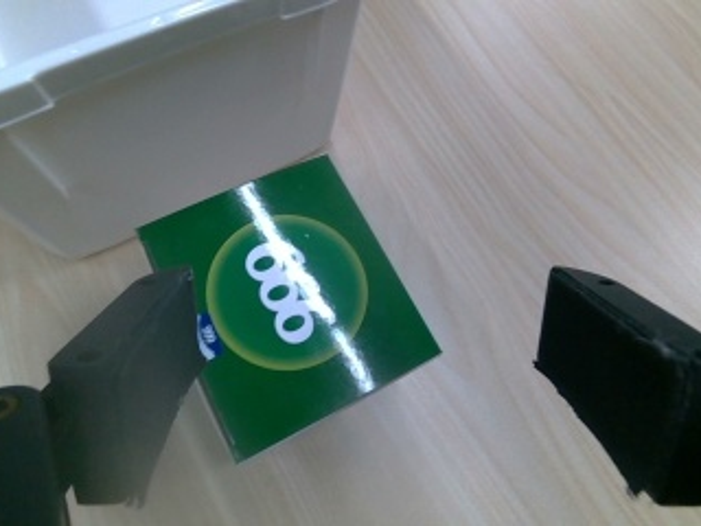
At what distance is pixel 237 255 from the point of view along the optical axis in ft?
0.526

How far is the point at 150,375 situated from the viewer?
0.075m

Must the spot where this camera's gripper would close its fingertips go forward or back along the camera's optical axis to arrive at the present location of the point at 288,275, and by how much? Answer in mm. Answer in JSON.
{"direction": "forward", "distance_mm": 48}

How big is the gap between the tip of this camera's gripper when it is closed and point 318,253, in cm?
5.5

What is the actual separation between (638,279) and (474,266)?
92mm

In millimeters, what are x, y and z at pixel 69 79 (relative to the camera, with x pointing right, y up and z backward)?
(-76, 49, -124)

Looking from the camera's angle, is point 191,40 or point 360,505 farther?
point 360,505

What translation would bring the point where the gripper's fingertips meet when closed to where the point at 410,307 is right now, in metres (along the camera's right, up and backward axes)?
(0.017, -0.009, -0.050)

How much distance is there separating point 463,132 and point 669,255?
5.23 inches

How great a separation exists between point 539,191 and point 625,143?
0.069 m

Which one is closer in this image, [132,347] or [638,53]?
[132,347]

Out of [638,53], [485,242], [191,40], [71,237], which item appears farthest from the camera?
[638,53]

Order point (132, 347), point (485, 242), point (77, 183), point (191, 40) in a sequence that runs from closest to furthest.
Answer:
point (132, 347), point (191, 40), point (77, 183), point (485, 242)

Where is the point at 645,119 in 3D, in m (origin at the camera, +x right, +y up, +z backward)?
(0.182, 0.089, -0.302)

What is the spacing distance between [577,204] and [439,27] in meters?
0.142

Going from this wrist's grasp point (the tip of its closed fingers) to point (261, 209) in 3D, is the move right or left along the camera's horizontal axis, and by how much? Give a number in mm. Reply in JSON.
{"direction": "left", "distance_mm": 35}

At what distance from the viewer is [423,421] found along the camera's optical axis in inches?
8.86

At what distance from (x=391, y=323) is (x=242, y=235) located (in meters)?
0.059

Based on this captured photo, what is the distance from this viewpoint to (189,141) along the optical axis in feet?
0.608

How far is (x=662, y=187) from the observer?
0.940 ft

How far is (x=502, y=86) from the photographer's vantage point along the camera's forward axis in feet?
0.973

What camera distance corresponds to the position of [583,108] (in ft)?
0.980

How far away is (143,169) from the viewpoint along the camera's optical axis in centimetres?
18.5

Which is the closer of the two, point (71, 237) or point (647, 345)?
point (647, 345)

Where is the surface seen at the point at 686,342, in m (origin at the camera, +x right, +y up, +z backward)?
(0.048, -0.011, -0.070)

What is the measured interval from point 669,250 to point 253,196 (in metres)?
0.237

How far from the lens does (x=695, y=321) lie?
0.261 metres
